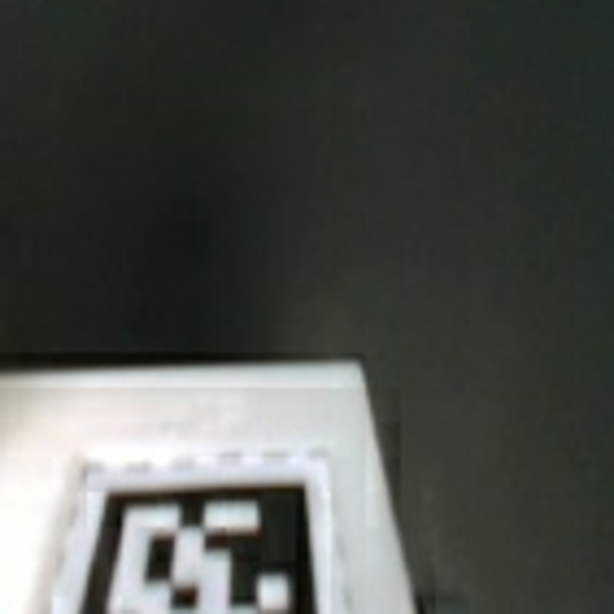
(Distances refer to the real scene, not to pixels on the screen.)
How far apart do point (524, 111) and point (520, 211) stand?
0.01 meters

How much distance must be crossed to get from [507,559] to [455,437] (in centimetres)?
2.1

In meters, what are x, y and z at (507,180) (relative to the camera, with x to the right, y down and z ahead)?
(0.037, -0.013, 0.131)

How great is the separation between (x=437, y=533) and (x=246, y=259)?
0.05m

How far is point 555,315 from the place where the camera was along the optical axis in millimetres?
138

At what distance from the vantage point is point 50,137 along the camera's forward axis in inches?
4.80

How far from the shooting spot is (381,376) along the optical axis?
5.42 inches

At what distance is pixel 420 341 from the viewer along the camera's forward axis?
0.449ft

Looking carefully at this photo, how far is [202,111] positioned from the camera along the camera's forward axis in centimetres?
12.3

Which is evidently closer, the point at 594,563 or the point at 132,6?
the point at 132,6

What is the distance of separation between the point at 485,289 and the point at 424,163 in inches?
0.76

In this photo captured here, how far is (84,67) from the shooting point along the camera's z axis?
12.0 centimetres

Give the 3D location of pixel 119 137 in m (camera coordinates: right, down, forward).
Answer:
(-0.034, -0.017, 0.123)

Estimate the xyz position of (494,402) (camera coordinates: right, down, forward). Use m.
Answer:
(0.038, 0.011, 0.141)

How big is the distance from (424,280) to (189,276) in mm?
45

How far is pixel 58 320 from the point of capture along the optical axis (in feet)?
0.42

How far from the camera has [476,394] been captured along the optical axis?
0.460ft

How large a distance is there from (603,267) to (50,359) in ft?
0.35

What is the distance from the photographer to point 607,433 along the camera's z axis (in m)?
0.14

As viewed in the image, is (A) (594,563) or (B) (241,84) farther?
(A) (594,563)

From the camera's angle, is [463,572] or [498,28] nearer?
[498,28]
